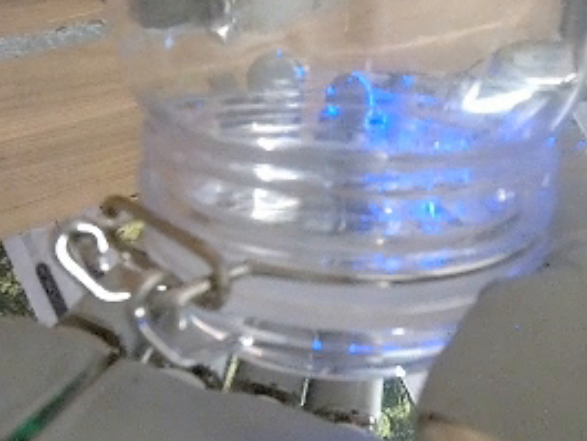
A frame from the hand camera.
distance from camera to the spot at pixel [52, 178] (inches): 19.7
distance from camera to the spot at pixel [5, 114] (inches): 15.8
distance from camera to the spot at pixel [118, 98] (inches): 17.6
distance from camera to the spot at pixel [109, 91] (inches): 17.2
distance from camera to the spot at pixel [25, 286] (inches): 21.2
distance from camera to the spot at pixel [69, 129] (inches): 17.8
